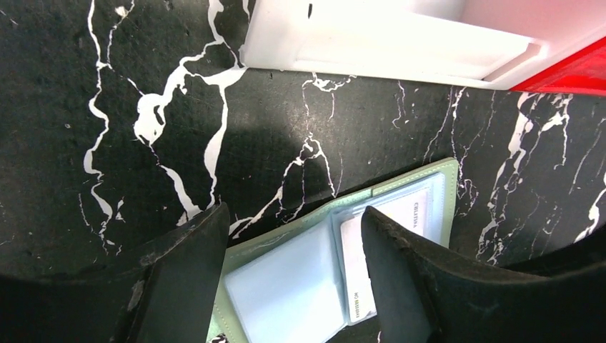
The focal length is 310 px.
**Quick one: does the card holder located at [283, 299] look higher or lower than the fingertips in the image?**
The card holder located at [283, 299] is lower in the image.

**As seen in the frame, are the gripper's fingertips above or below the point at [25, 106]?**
The gripper's fingertips appear below the point at [25, 106] in the frame.

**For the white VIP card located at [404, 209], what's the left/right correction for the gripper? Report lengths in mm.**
That's 67 millimeters to the right.

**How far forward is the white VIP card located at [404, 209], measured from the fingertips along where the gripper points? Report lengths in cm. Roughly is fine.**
2 centimeters or so.

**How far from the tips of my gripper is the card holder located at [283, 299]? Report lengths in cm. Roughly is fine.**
About 6 centimeters.

